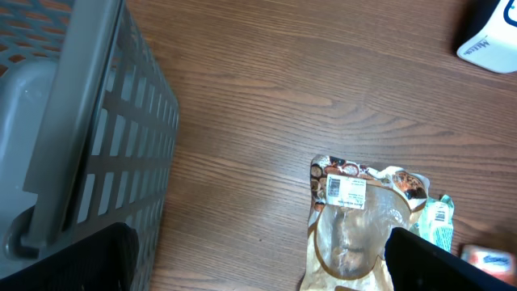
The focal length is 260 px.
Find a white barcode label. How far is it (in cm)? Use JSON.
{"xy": [345, 187], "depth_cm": 34.0}
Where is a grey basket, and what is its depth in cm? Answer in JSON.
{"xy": [89, 103], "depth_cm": 10.6}
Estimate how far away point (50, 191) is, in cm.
10.1
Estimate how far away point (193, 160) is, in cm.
37.4
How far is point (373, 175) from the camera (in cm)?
33.9
